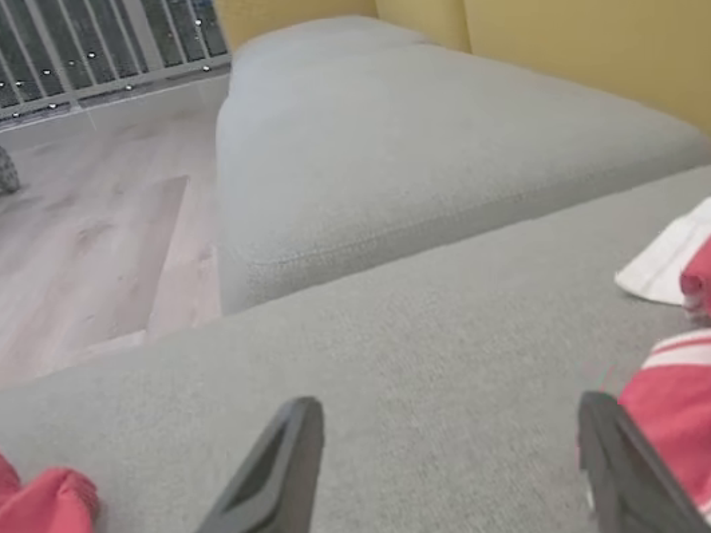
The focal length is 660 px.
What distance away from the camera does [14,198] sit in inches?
111.83

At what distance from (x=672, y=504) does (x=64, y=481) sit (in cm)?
27.5

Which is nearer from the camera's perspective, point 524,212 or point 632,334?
point 632,334

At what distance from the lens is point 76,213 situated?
238.7cm

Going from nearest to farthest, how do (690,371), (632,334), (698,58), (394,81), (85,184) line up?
(690,371) → (632,334) → (698,58) → (394,81) → (85,184)

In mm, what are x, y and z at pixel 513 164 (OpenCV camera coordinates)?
(166, -107, 688)

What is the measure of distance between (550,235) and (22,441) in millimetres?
345

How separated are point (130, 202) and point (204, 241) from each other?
657 mm

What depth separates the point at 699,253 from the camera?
292 mm

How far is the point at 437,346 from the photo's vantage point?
341 millimetres

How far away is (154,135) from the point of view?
3.362 metres

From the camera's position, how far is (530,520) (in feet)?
0.734

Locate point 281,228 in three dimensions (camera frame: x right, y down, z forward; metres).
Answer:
(-0.071, -0.036, 0.685)

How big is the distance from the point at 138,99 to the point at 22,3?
0.715 metres

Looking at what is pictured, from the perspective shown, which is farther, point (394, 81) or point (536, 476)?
point (394, 81)

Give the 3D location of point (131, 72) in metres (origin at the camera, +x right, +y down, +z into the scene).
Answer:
(-1.220, -1.057, 3.990)

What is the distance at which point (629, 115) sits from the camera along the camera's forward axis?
0.756m

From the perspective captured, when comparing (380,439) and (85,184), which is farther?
(85,184)

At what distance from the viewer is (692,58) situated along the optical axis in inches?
29.94

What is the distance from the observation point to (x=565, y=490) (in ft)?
0.756

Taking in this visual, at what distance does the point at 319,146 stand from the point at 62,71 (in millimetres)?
3567

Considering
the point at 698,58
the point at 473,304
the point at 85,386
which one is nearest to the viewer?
the point at 473,304

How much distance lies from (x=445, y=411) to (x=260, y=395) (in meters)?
0.106
